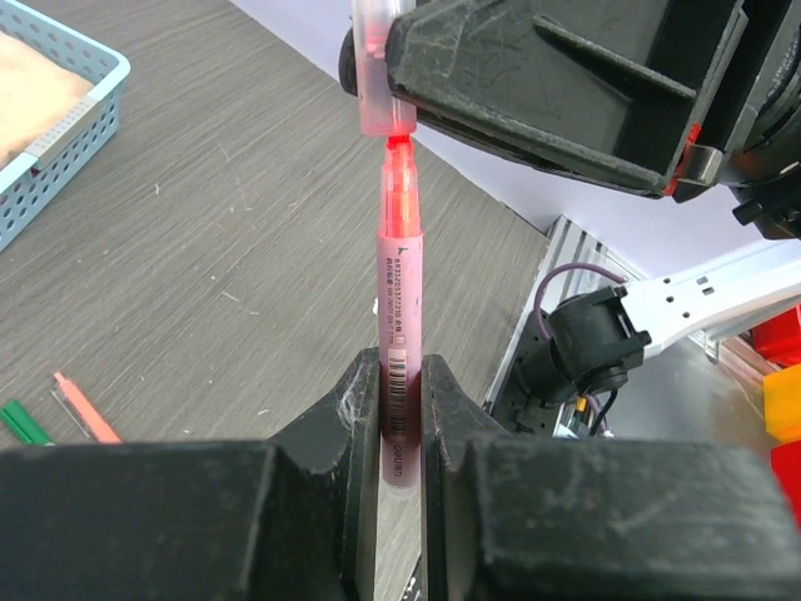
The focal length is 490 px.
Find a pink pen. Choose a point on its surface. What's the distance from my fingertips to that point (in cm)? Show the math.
Where the fingertips would meet: pixel (393, 358), depth ≈ 14.9 cm
Pink pen: pixel (398, 237), depth ≈ 11.1 cm
Ahead = object depth - fingertip depth = 11.1 - 14.9 = -3.8 cm
Right of the fingertips ≈ 0.2 cm
Down from the fingertips ≈ -3.2 cm
Distance = √(ahead² + right² + down²) = √((-3.8)² + 0.2² + (-3.2)²) = 5.0 cm
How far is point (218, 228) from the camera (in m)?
0.486
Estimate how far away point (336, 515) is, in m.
0.060
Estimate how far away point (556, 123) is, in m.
0.115
